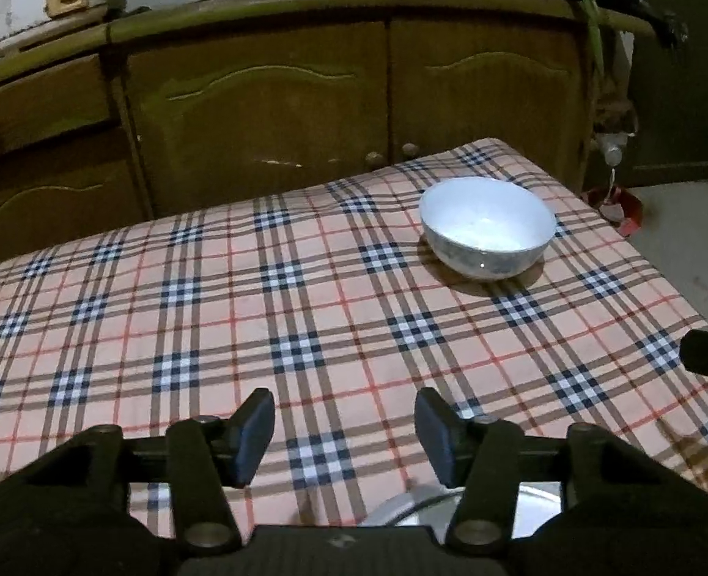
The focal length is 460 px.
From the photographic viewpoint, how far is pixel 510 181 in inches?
22.44

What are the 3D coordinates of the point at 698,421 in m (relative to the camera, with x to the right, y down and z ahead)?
(0.275, 0.105, 0.275)

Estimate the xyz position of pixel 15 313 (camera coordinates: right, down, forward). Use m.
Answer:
(-0.373, 0.026, 0.401)

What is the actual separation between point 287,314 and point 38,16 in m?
0.696

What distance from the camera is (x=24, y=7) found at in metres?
0.508

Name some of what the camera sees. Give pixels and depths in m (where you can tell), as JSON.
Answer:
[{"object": "plaid-covered table", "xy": [163, 317], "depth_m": 0.393}, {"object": "white plate", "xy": [408, 507]}, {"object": "white bowl", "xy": [488, 228], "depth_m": 0.448}]

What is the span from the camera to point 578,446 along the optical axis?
83 mm

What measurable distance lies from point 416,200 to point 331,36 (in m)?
0.264

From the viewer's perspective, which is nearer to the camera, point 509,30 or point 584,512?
point 584,512

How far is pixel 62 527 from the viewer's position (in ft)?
0.171

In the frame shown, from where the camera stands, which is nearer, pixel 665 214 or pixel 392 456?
pixel 392 456

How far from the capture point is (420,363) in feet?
1.149

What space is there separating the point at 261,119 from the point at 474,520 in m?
0.635

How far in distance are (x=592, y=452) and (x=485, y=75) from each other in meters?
0.679

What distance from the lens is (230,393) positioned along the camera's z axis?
329 mm

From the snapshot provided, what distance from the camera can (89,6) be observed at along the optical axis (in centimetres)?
60.2

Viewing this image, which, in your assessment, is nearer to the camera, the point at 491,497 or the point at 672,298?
the point at 491,497

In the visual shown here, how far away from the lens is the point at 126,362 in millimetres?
352
